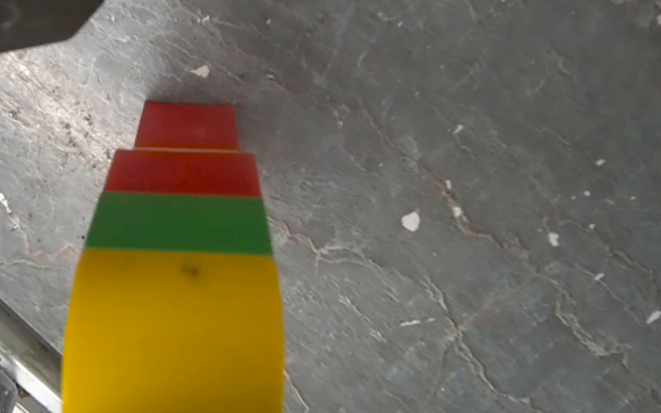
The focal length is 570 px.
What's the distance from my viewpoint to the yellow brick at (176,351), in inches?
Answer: Looks like 3.5 in.
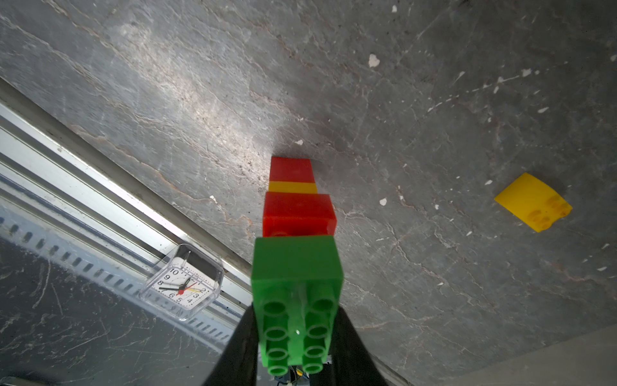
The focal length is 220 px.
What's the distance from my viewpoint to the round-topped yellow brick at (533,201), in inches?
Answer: Looks like 7.6 in.
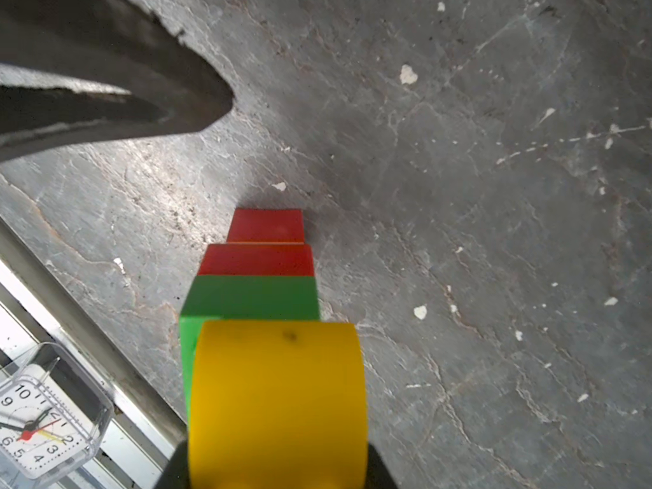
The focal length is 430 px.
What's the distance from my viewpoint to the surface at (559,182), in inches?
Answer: Looks like 8.3 in.
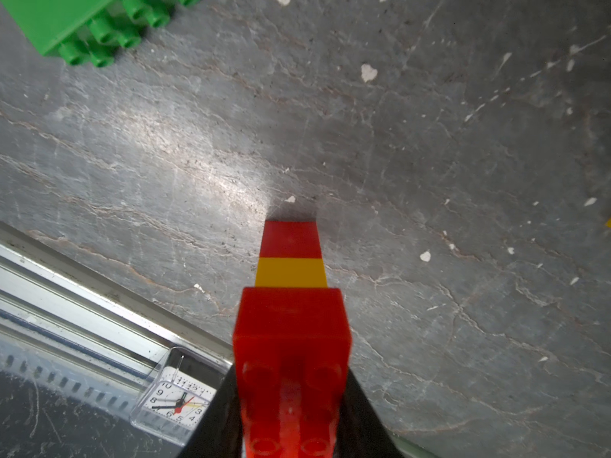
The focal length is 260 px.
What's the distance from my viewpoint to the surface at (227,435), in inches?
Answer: Looks like 2.6 in.
